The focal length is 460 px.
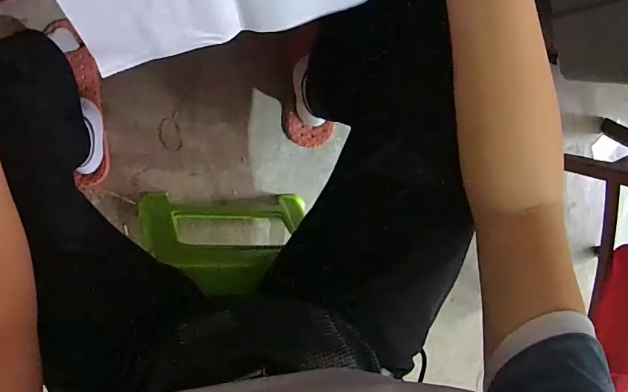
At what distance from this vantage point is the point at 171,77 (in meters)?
0.71

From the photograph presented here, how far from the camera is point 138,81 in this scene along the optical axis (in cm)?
69.2

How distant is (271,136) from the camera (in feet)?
2.60

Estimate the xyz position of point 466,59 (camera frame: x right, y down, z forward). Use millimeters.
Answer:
(104, -81, 280)

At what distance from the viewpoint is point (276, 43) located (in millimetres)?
742

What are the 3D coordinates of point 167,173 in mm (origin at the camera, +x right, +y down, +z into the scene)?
(-248, -37, 751)

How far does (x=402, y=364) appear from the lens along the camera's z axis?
1.608 ft

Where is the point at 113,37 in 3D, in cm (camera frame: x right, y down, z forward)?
(-11.2, -9.0, 23.1)

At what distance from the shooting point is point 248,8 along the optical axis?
24.5 centimetres

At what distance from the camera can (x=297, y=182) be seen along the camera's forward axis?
830mm

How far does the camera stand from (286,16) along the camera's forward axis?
0.26 m

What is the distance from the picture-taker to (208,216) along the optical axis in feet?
2.62
